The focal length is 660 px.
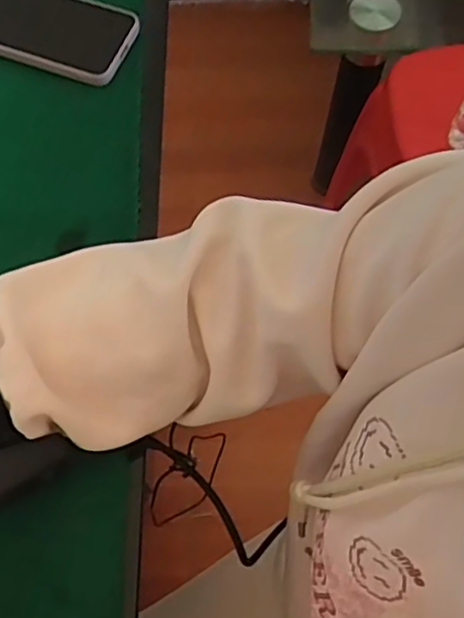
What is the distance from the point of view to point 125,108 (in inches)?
21.49

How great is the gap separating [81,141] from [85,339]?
0.645 feet

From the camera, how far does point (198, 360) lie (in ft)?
1.333

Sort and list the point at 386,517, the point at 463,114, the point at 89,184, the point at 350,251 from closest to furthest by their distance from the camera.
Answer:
the point at 386,517 → the point at 350,251 → the point at 89,184 → the point at 463,114

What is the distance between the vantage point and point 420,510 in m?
0.280

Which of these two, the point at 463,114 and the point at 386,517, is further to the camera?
the point at 463,114

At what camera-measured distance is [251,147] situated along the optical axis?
1.499m

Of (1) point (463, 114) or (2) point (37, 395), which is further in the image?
(1) point (463, 114)

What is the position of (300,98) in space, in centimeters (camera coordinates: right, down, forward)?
(15.3, -47.8, 154.4)

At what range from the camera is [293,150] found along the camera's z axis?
1.495m

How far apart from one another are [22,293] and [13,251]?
0.122 metres

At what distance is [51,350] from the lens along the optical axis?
0.383 m

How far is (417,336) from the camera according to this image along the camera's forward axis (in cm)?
30.7

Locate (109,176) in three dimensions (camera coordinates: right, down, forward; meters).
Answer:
(-0.094, -0.101, 0.505)

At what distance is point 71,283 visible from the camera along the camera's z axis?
39.0cm

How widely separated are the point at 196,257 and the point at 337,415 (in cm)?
12.9

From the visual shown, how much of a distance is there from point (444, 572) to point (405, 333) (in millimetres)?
107

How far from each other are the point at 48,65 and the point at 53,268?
0.232 metres

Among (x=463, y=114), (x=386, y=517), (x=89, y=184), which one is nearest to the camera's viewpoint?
(x=386, y=517)

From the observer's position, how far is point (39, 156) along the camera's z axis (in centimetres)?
50.7

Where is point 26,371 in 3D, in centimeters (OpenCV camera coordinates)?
(-11.8, 3.6, 36.8)

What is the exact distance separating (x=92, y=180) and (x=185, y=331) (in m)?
0.170
